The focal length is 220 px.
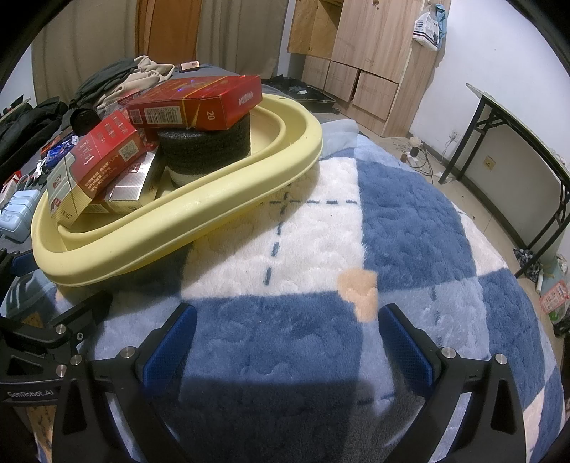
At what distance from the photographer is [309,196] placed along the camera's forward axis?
0.500ft

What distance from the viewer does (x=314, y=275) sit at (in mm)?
122

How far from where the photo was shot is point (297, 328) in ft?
0.343

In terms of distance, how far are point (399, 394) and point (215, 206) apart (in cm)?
14.1

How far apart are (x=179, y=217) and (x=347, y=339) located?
0.107 m

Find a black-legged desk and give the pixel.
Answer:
(524, 132)

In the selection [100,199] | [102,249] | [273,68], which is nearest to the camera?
[102,249]

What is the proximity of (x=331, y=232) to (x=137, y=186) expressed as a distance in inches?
5.60

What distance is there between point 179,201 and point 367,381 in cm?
13.5

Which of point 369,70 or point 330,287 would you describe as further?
point 369,70

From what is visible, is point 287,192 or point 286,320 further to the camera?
point 287,192

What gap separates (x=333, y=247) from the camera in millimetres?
131

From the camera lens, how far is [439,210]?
14.7 centimetres

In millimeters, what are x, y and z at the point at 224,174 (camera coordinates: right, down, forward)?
(-38, -43, 128)

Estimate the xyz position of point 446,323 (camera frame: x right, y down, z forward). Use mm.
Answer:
(93, 46, 94)

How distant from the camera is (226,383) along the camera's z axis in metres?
0.086

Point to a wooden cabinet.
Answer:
[356, 53]

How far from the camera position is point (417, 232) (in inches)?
5.16

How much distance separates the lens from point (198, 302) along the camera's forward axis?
0.110 metres
